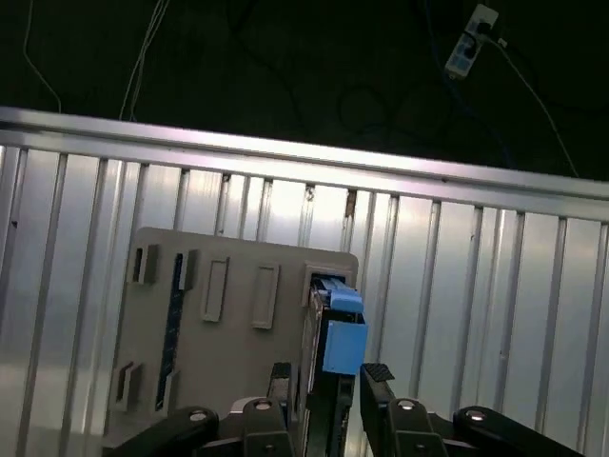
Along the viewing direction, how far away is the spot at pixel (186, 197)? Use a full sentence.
The camera is separated from the spot at pixel (186, 197) by 35.7 cm.
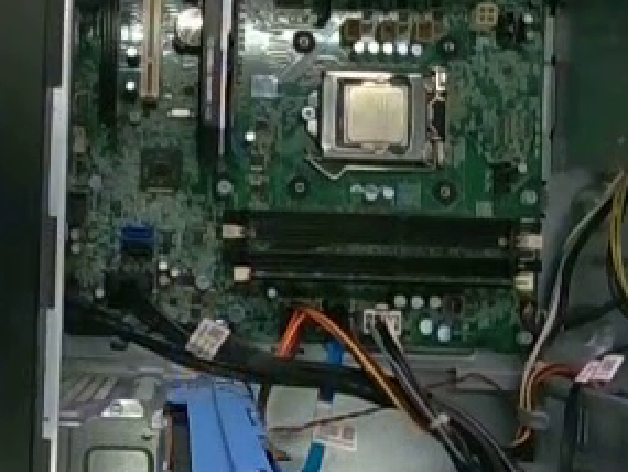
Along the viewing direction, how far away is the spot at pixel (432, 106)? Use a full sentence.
The camera is separated from the spot at pixel (432, 106) by 46.8 cm.
